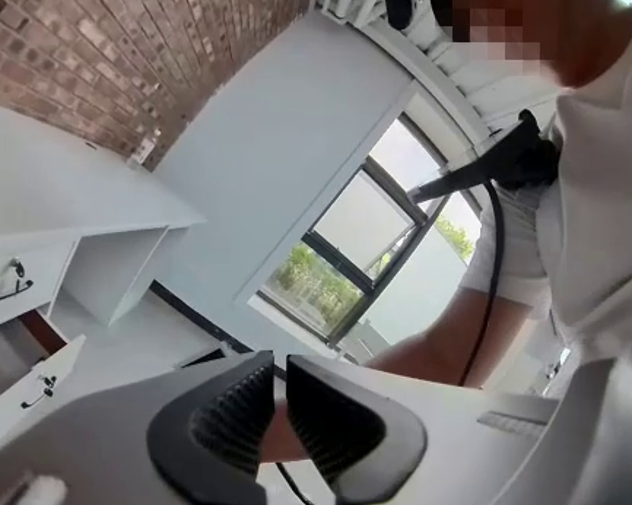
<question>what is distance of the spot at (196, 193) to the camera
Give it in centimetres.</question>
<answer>About 137.1 cm</answer>
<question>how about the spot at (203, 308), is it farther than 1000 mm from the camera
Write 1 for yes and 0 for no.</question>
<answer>1</answer>
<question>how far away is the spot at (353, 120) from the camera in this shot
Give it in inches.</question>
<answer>About 61.3 in</answer>
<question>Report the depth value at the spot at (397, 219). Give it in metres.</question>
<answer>About 2.172 m</answer>
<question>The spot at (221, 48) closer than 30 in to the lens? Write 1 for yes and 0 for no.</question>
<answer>0</answer>
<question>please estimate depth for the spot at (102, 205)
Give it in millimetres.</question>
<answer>About 363 mm</answer>
